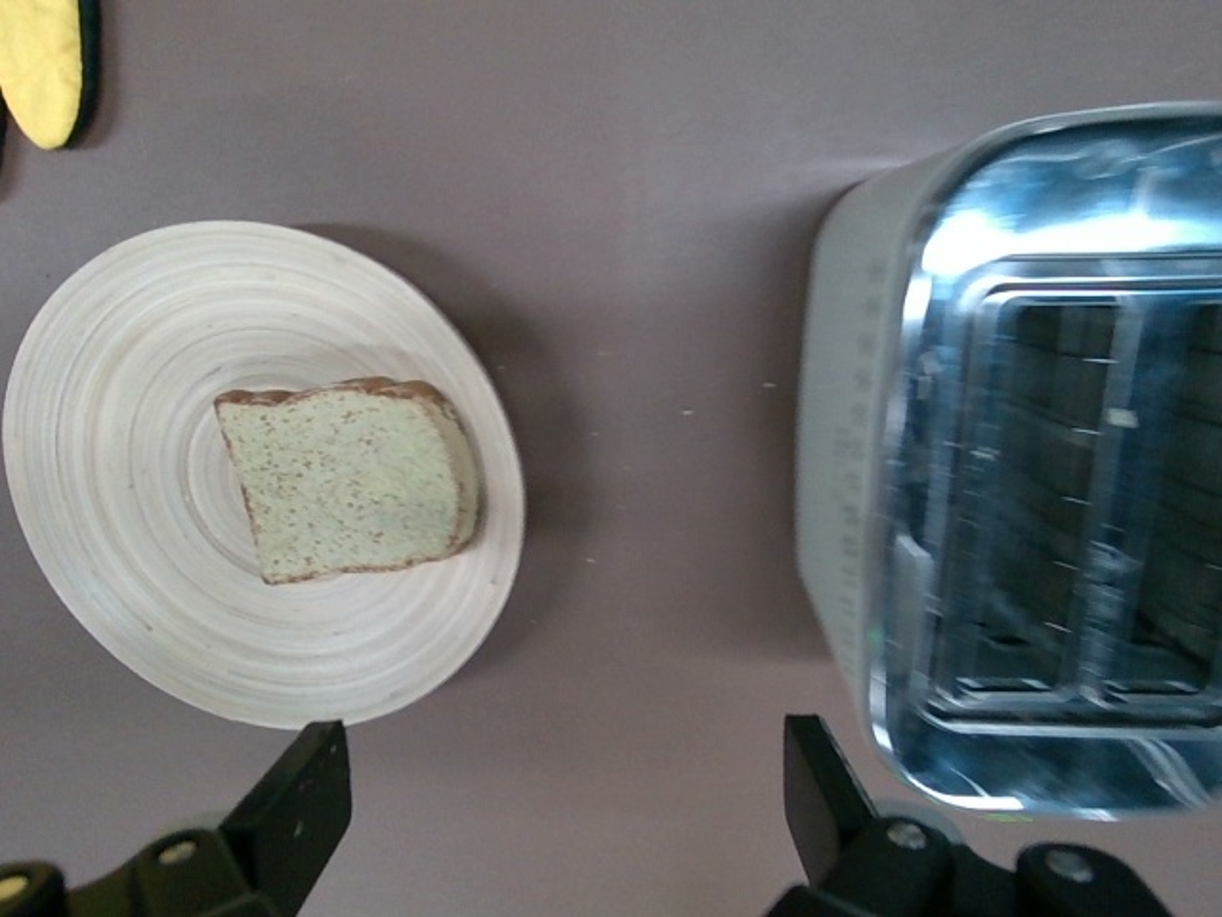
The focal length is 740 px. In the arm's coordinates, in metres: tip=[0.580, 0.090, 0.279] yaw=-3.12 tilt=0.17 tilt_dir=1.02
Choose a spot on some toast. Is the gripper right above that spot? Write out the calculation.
Toast: pixel (346, 478)
Where the gripper would land: (635, 441)
Gap right in the picture ≈ -0.164 m
Gap up in the picture ≈ -0.015 m
Picture right, in the arm's axes = (cos(yaw), sin(yaw)) = (cos(-3.12), sin(-3.12)) = (-1.000, -0.022)
Picture up, in the arm's axes = (-sin(yaw), cos(yaw)) = (0.022, -1.000)
Move = gap right · picture right + gap up · picture up = -0.164 · (-1.000, -0.022) + (-0.015) · (0.022, -1.000) = (0.164, 0.019) m
Goal = tip + move = (0.580, 0.090) + (0.164, 0.019) = (0.744, 0.109) m
Distance to move = √(0.164² + 0.019²) = 0.165 m
Lined up (within 0.02 m)? 0.165 ≥ 0.02, so no
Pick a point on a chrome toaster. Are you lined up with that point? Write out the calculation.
Chrome toaster: pixel (1032, 459)
Where the gripper would land: (635, 441)
Gap right in the picture ≈ 0.158 m
Gap up in the picture ≈ 0.028 m, after correcting for the viewing angle (in raw pixels, the point is below the landing spot)
Picture right, in the arm's axes = (cos(yaw), sin(yaw)) = (cos(-3.12), sin(-3.12)) = (-1.000, -0.022)
Picture up, in the arm's axes = (-sin(yaw), cos(yaw)) = (0.022, -1.000)
Move = gap right · picture right + gap up · picture up = 0.158 · (-1.000, -0.022) + 0.028 · (0.022, -1.000) = (-0.157, -0.031) m
Goal = tip + move = (0.580, 0.090) + (-0.157, -0.031) = (0.423, 0.059) m
Distance to move = √((-0.157)² + (-0.031)²) = 0.160 m
Lined up (within 0.02 m)? 0.160 ≥ 0.02, so no
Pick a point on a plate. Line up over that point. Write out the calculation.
Plate: pixel (113, 438)
Where the gripper would land: (635, 441)
Gap right in the picture ≈ -0.308 m
Gap up in the picture ≈ 0.007 m
Picture right, in the arm's axes = (cos(yaw), sin(yaw)) = (cos(-3.12), sin(-3.12)) = (-1.000, -0.022)
Picture up, in the arm's axes = (-sin(yaw), cos(yaw)) = (0.022, -1.000)
Move = gap right · picture right + gap up · picture up = -0.308 · (-1.000, -0.022) + 0.007 · (0.022, -1.000) = (0.308, 0.000) m
Goal = tip + move = (0.580, 0.090) + (0.308, 0.000) = (0.888, 0.090) m
Distance to move = √(0.308² + 0.000²) = 0.308 m
Lined up already (within 0.02 m)? 0.308 ≥ 0.02, so no
